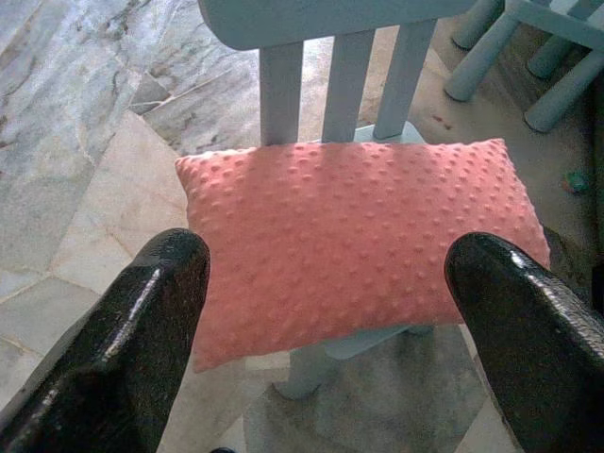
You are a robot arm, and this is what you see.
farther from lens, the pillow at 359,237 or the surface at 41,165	the surface at 41,165
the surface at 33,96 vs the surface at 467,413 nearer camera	the surface at 467,413
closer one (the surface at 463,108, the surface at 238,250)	the surface at 238,250
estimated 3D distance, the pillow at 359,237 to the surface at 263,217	9.7 cm
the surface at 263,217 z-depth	38.0 cm
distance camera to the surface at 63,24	94.1 cm
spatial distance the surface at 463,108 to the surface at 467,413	77.7 cm
